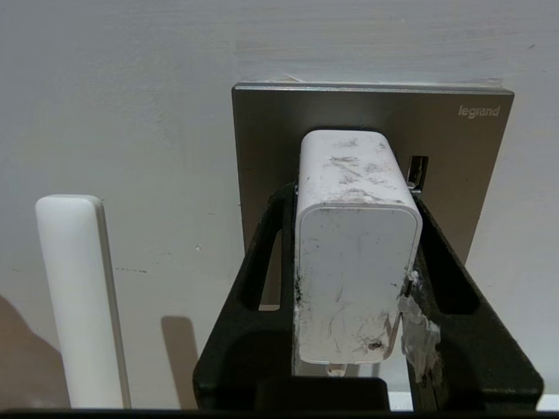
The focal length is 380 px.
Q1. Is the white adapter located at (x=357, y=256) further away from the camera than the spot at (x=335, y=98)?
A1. No.

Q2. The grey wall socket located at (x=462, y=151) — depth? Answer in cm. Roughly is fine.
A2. About 12 centimeters.

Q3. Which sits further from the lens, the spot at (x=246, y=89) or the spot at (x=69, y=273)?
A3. Probably the spot at (x=246, y=89).

